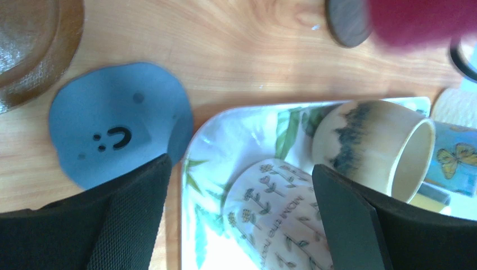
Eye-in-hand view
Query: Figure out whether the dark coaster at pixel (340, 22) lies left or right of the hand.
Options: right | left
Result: right
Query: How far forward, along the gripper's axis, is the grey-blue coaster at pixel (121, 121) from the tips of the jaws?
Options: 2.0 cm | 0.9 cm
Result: 2.0 cm
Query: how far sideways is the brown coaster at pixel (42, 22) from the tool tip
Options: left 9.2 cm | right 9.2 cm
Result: left 9.2 cm
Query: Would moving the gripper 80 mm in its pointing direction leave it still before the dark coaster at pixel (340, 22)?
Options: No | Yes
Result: Yes
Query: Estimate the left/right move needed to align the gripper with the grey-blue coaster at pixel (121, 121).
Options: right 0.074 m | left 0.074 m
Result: left 0.074 m
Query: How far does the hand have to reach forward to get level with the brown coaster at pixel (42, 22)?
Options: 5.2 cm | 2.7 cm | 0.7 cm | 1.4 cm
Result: 2.7 cm
